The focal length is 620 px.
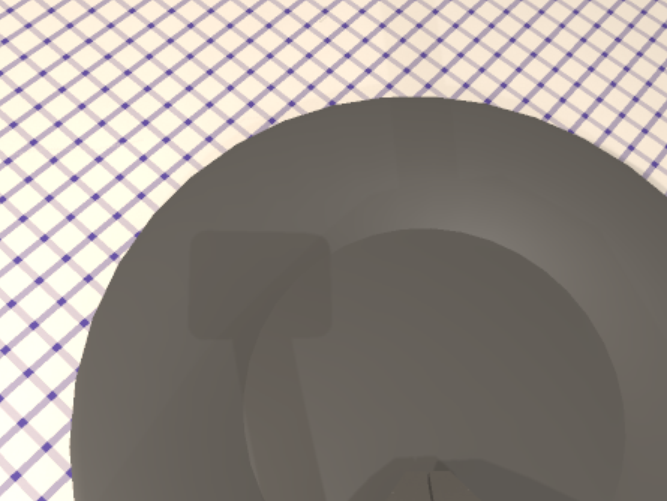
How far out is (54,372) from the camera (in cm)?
18.5

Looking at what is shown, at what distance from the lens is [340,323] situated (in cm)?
19.1

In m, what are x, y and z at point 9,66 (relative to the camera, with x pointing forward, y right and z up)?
(0.232, -0.115, 0.065)

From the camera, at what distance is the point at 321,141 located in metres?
0.206

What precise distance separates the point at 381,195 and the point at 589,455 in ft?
0.336

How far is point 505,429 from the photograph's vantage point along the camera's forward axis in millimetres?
178

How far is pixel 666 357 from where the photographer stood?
0.184m

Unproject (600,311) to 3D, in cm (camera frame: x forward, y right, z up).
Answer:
(19.4, 8.5, -1.9)

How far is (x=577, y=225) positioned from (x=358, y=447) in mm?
101

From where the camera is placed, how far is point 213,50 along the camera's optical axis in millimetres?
239

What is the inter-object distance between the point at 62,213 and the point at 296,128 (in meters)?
0.081

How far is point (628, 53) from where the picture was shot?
248mm

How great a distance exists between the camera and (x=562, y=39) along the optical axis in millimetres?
249
